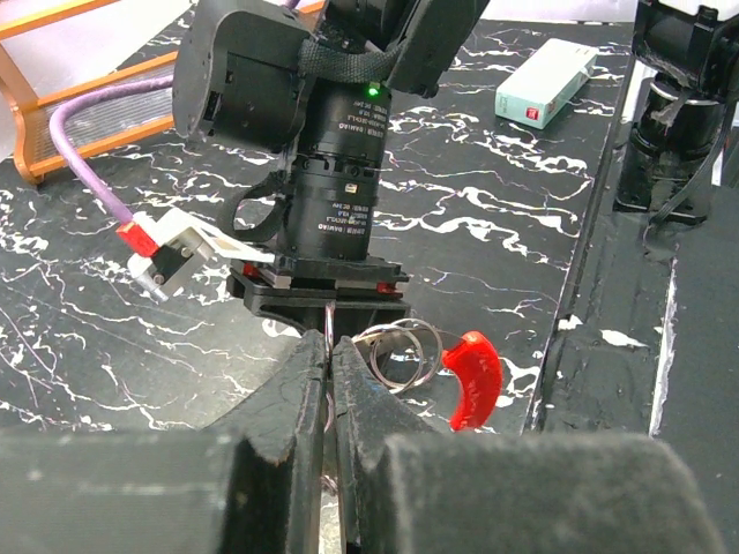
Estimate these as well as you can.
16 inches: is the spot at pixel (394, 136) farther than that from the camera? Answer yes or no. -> yes
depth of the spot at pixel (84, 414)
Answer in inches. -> 14.9
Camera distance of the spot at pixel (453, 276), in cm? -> 42.2
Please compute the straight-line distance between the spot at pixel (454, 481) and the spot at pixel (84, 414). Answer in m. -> 0.427
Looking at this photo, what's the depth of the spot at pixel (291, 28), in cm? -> 23.0
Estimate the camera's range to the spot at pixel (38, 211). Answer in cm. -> 54.9
